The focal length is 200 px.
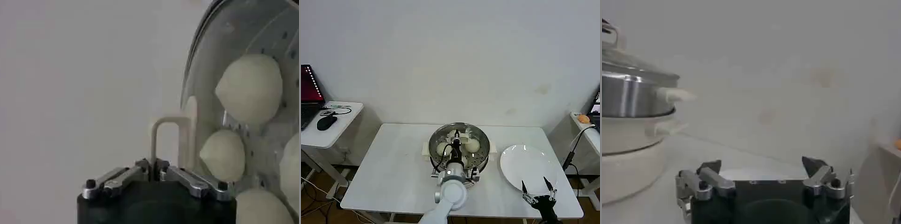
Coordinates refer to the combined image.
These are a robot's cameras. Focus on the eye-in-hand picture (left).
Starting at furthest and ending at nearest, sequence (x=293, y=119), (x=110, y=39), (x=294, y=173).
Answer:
(x=110, y=39)
(x=293, y=119)
(x=294, y=173)

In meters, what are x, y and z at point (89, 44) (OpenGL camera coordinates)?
(-0.151, 0.170, -0.501)

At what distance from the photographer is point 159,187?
0.434ft

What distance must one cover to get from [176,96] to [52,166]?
380mm

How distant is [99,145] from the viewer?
1.743 feet

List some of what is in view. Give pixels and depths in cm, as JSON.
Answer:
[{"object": "baozi", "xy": [250, 89], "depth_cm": 20.6}]

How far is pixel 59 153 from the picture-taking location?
522 millimetres

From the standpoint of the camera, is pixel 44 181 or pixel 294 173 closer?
pixel 294 173

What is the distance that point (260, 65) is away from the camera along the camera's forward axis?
20.6 cm

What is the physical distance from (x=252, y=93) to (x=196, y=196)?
0.132m

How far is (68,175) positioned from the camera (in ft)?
1.750

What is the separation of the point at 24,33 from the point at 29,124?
0.231 m

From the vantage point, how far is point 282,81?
200 mm

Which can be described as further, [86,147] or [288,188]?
[86,147]

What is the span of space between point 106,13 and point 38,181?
474mm

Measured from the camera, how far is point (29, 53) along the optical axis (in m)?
0.493

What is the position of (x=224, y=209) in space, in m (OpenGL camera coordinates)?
(0.043, -0.055, -0.115)

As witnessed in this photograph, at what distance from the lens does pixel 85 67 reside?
1.660 ft
